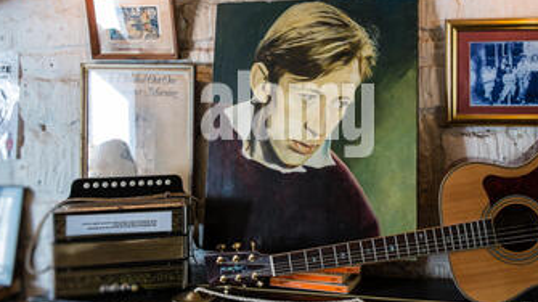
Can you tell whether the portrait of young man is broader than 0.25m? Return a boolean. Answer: true
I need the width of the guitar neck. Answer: It measures about 0.05m.
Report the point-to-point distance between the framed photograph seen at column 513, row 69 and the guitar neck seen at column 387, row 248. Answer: Roughly 0.49m in a straight line.
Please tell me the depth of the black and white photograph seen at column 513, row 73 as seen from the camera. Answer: Maybe 1.22m.
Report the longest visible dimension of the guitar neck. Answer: Around 0.45m long.
